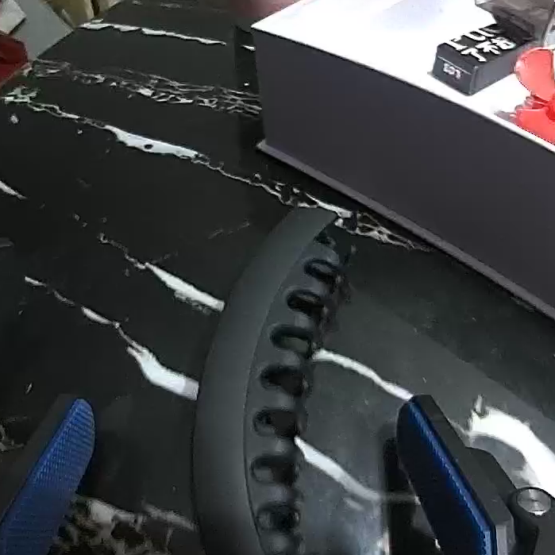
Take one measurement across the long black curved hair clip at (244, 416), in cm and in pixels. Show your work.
Physical size ≈ 2.8 cm
Endpoints: (196, 408), (302, 427)
Size in pixels = √((302 - 196)² + (427 - 408)²) = 108 px
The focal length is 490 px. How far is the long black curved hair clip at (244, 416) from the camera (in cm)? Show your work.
Distance from the camera = focal length × physical size / size in pixels = 490 × 2.8 / 108 = 12.7 cm
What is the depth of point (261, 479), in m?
0.113
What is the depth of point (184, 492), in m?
0.126
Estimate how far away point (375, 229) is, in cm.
17.3
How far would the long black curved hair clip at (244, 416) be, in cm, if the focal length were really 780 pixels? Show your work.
Distance from the camera = focal length × physical size / size in pixels = 780 × 2.8 / 108 = 20.2 cm
